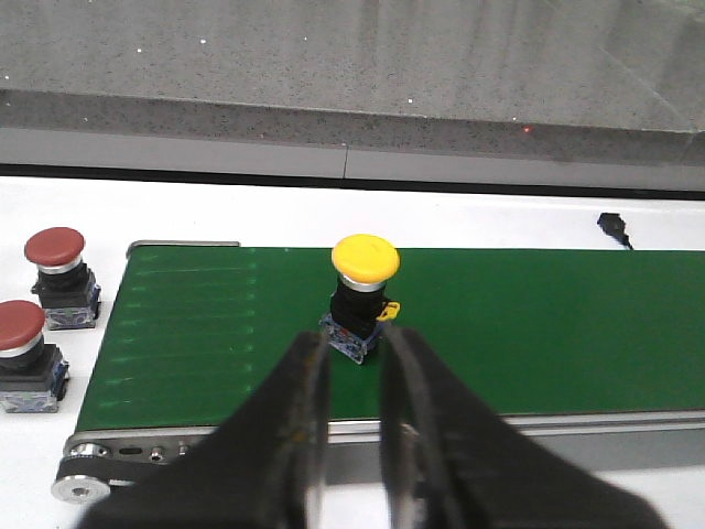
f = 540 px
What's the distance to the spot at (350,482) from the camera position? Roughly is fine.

35 cm

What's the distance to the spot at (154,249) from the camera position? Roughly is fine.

39 cm

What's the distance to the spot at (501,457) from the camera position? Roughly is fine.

7 cm

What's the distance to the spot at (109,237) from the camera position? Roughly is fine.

50 cm

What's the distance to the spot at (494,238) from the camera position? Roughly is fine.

56 cm

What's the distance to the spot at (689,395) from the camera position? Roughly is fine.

34 cm

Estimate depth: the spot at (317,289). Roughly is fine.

38 cm

